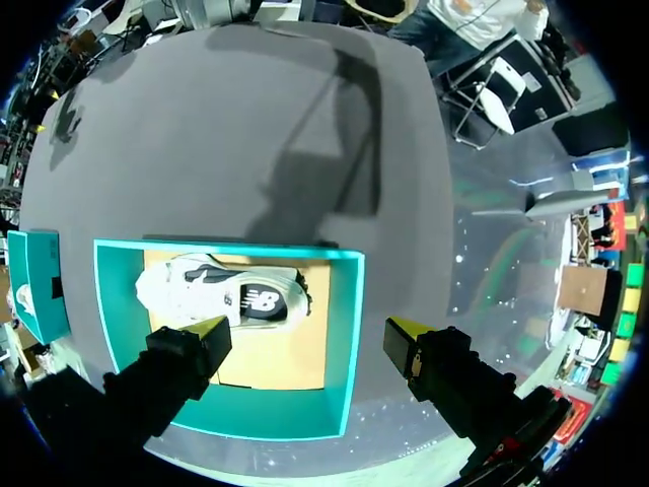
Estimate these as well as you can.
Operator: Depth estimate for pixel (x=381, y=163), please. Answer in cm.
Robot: about 38.5 cm
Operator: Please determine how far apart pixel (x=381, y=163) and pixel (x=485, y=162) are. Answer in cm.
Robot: about 179.4 cm
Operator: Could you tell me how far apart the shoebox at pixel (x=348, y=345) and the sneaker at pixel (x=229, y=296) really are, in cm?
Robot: about 16.4 cm
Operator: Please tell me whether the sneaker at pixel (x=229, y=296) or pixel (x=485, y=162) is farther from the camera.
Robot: pixel (x=485, y=162)
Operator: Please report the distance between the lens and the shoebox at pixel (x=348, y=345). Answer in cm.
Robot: about 25.3 cm
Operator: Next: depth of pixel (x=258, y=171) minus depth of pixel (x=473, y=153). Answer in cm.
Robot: about -100.9 cm
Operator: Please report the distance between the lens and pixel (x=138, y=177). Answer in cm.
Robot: about 30.9 cm
